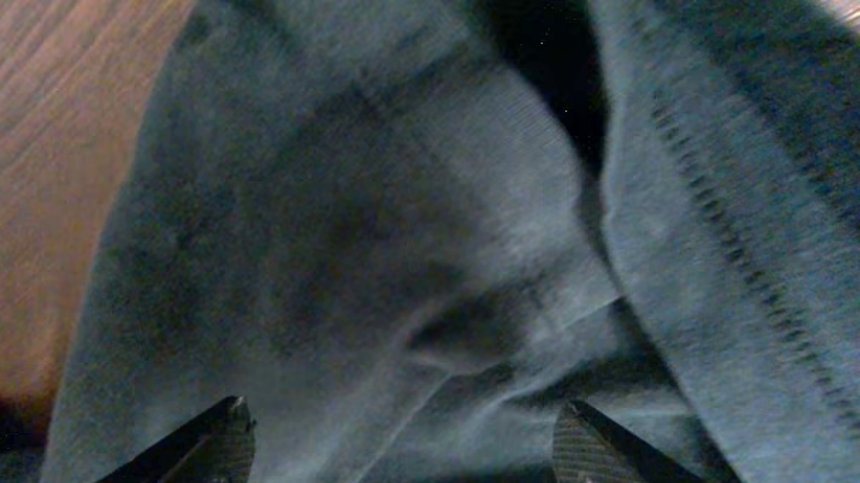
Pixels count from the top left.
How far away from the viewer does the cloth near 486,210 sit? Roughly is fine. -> I'd say 103 mm.
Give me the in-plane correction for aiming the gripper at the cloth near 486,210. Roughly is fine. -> Needs 19 mm right and 37 mm up to point at the cloth near 486,210.
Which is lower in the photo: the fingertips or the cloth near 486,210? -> In the photo, the fingertips appear lower than the cloth near 486,210.
